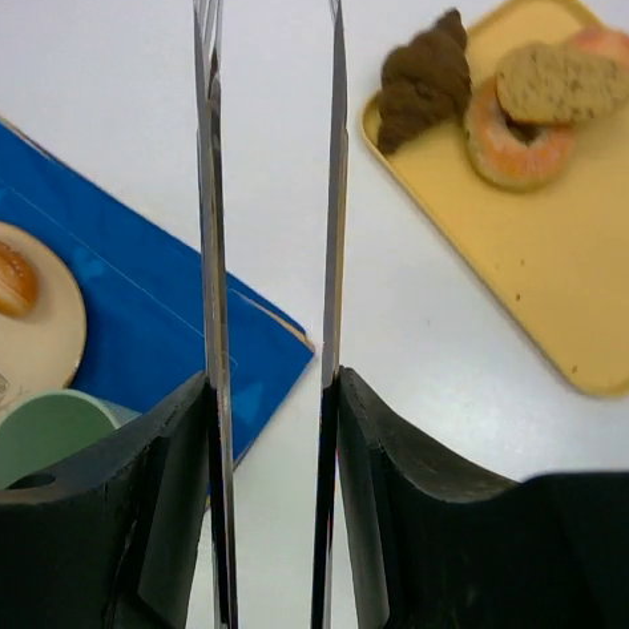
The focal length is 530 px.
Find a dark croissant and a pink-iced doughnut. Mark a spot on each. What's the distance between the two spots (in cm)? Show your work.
Dark croissant: at (418, 77), depth ~ 39.3 cm
Pink-iced doughnut: at (519, 142), depth ~ 38.7 cm
Gap across the image ~ 9.0 cm
Depth gap = 39.3 - 38.7 = 0.6 cm
Straight-line distance = sqrt(gap across the image**2 + depth gap**2) = sqrt(9.0**2 + 0.6**2) = 9.0 cm
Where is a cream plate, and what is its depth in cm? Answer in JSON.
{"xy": [52, 322], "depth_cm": 41.0}
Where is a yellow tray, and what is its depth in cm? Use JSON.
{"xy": [611, 270], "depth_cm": 39.1}
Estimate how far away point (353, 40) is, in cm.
45.6
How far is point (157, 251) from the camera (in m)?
0.426
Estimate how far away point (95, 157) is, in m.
0.455
